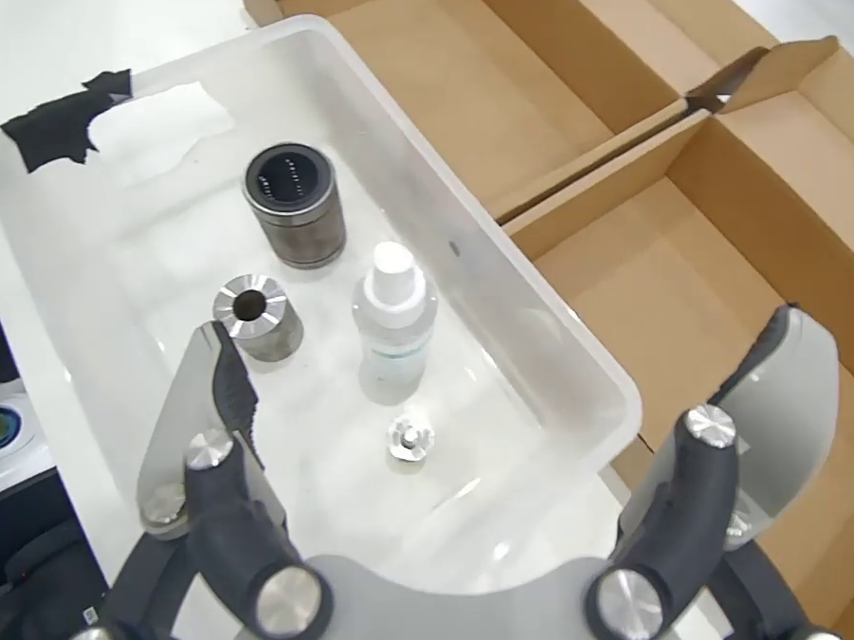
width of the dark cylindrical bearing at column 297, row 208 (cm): 4.7
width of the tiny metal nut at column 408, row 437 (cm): 2.8
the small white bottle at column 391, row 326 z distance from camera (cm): 20.1
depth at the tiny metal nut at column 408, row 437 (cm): 27.0
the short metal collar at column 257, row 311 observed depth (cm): 25.7
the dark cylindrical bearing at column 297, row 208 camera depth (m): 0.255
